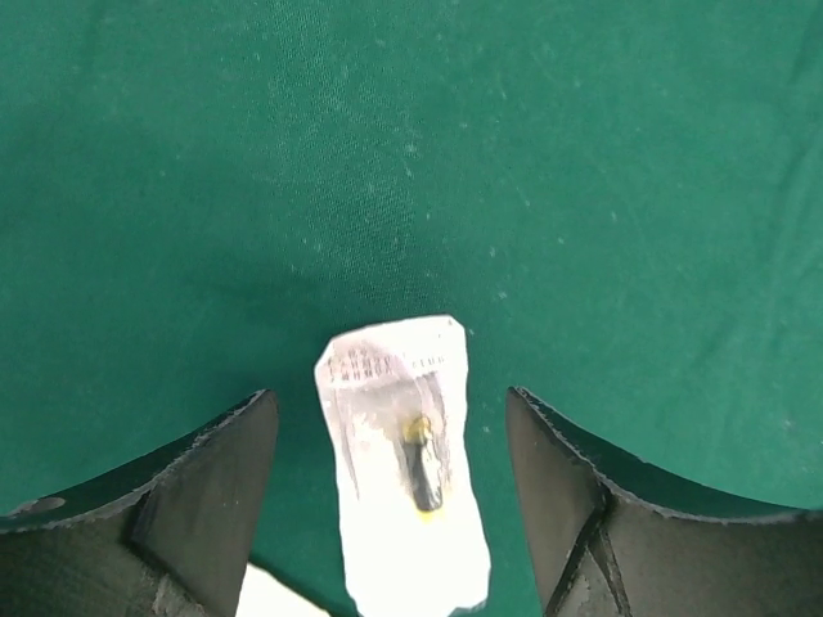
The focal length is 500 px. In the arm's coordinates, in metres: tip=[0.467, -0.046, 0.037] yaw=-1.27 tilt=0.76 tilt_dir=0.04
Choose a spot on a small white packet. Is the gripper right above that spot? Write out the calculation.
Small white packet: pixel (390, 379)
Where the gripper would land: (380, 380)
Offset right in the image ≈ 0.003 m
Offset up in the image ≈ 0.000 m
Image right, in the arm's axes = (cos(yaw), sin(yaw)) = (cos(-1.27), sin(-1.27)) = (0.296, -0.955)
Image up, in the arm's axes = (-sin(yaw), cos(yaw)) = (0.955, 0.296)
Move = offset right × image right + offset up × image up = 0.003 × (0.296, -0.955) + 0.000 × (0.955, 0.296) = (0.001, -0.003) m
Target = tip + move = (0.467, -0.046) + (0.001, -0.003) = (0.468, -0.049) m
Length of the move = √(0.001² + (-0.003)²) = 0.003 m
Lined up (within 0.02 m)? 0.003 < 0.02, so yes
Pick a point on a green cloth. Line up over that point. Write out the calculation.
Green cloth: pixel (241, 183)
Where the gripper would land: (380, 380)
Offset right in the image ≈ -0.041 m
Offset up in the image ≈ 0.062 m
Image right, in the arm's axes = (cos(yaw), sin(yaw)) = (cos(-1.27), sin(-1.27)) = (0.296, -0.955)
Image up, in the arm's axes = (-sin(yaw), cos(yaw)) = (0.955, 0.296)
Move = offset right × image right + offset up × image up = -0.041 × (0.296, -0.955) + 0.062 × (0.955, 0.296) = (0.047, 0.058) m
Target = tip + move = (0.467, -0.046) + (0.047, 0.058) = (0.514, 0.012) m
Length of the move = √(0.047² + 0.058²) = 0.075 m
Lined up already (within 0.02 m)? 0.075 ≥ 0.02, so no
